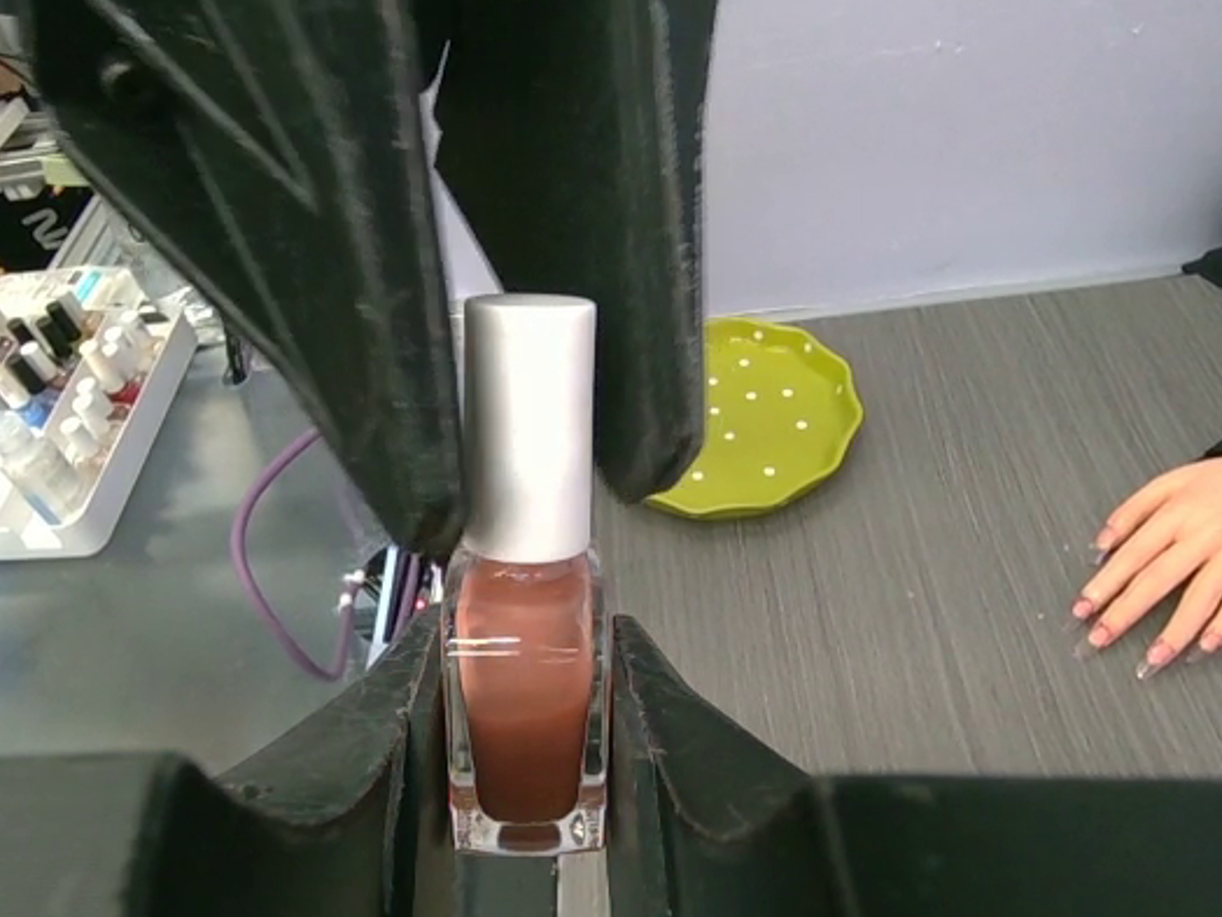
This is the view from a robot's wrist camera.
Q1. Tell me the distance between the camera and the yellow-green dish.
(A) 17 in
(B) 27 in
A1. B

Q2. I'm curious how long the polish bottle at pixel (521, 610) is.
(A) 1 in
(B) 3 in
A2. B

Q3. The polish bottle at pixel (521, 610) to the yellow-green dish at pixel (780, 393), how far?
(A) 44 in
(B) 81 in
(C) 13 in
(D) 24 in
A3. D

